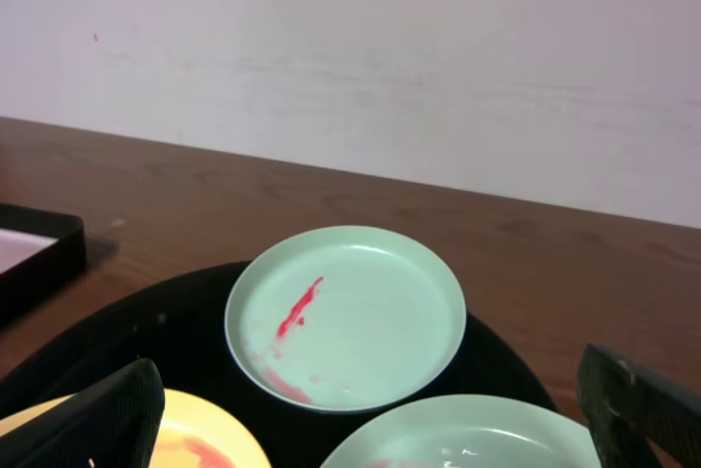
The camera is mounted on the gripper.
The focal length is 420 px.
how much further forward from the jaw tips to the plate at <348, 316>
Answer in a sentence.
The gripper's remaining advance to be level with the plate at <348, 316> is 21.2 cm.
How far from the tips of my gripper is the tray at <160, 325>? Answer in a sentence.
The gap between the jaw tips and the tray at <160, 325> is about 29.3 cm.
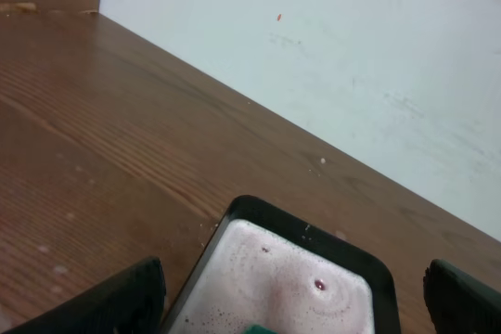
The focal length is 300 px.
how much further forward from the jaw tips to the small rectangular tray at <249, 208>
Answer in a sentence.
The gripper's remaining advance to be level with the small rectangular tray at <249, 208> is 19.5 cm.
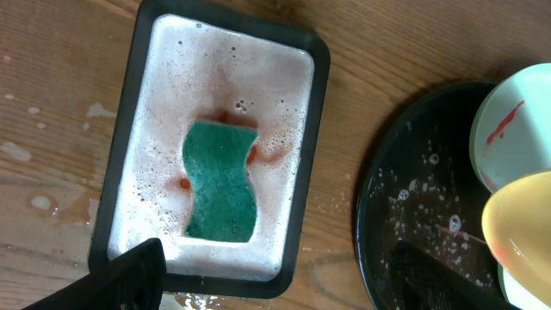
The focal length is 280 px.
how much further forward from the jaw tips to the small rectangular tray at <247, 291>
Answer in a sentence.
The gripper's remaining advance to be level with the small rectangular tray at <247, 291> is 12.2 cm.
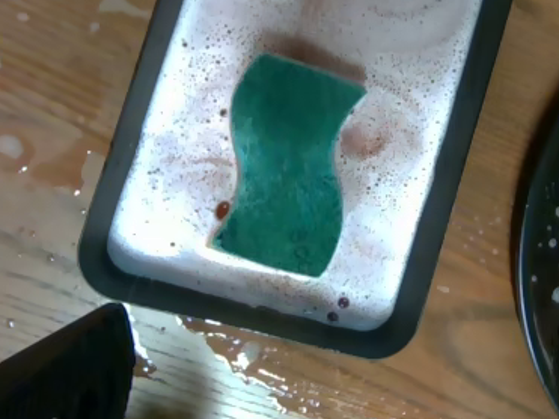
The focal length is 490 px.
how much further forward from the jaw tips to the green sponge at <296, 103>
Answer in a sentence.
The gripper's remaining advance to be level with the green sponge at <296, 103> is 19.1 cm.
